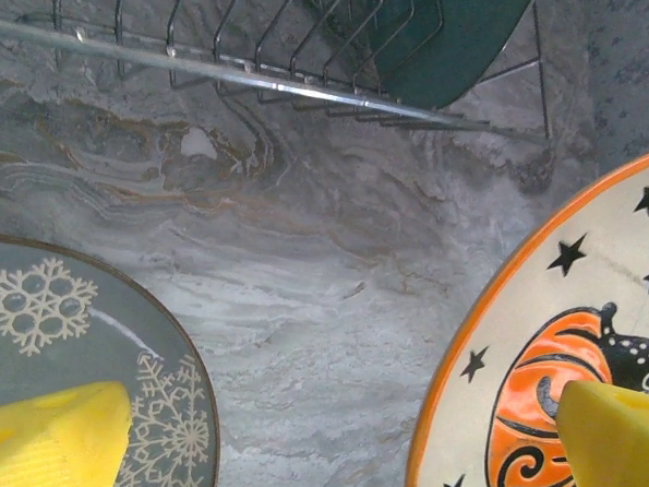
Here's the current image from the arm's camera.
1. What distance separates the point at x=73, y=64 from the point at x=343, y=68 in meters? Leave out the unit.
0.184
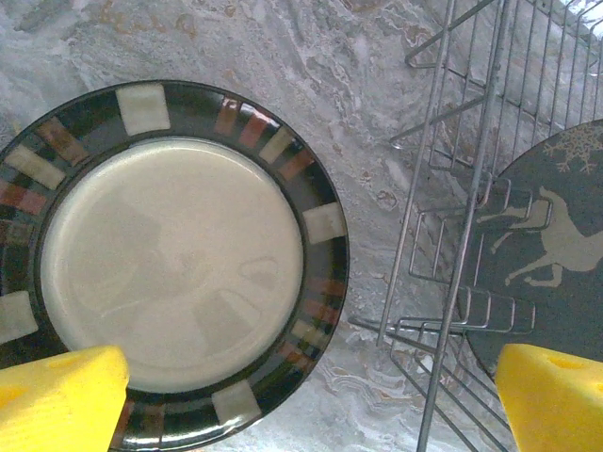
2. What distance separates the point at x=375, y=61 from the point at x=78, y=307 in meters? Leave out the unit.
0.288
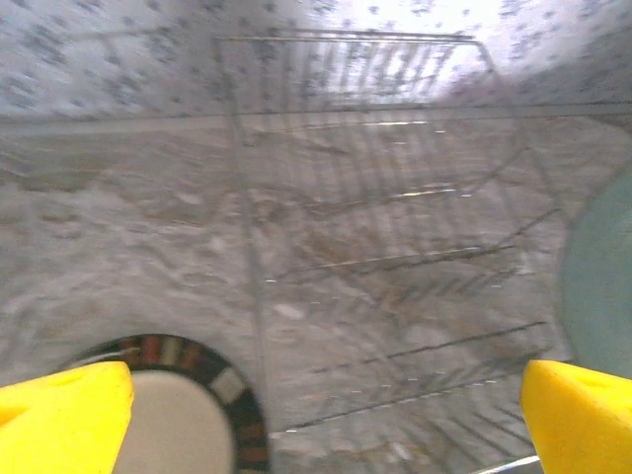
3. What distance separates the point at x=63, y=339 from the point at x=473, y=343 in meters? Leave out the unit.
0.434
